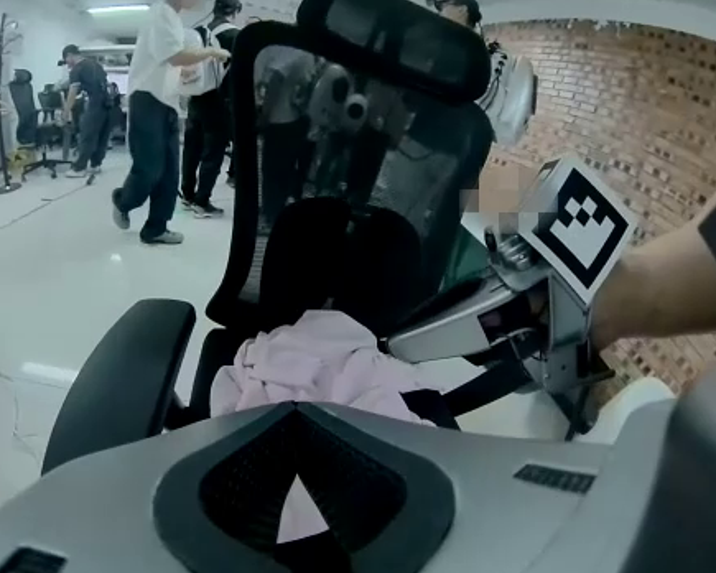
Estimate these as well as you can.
### In the actual world, the point at (135,265) is how far from the point at (81,183)?
68.0 inches

### In the actual world, the point at (438,387) is how far from the point at (114,186)?
113.4 inches

### In the actual world, the point at (318,376) is how far from the point at (66,302)?
48.9 inches

### Say which is nearer to the lens: the point at (176,318) or the point at (81,183).
Looks like the point at (176,318).

### What's the z-distance of the point at (135,265) from the camera?
It's roughly 39.2 inches from the lens.

